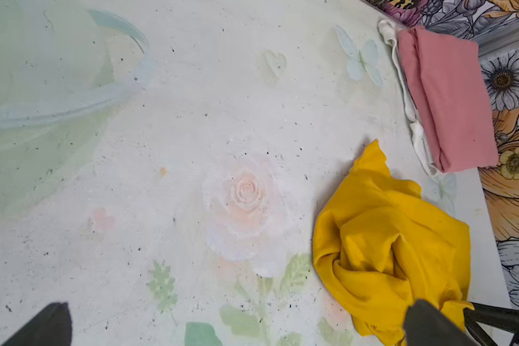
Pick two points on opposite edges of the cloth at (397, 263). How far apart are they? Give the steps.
Physical span: about 22.6 cm
Endpoints: (329, 200), (464, 326)
Apparent span = sqrt((464 - 329)^2 + (326 - 200)^2) = 185 px
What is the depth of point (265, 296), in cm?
31.4
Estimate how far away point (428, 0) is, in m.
0.638
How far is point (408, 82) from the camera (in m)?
0.567
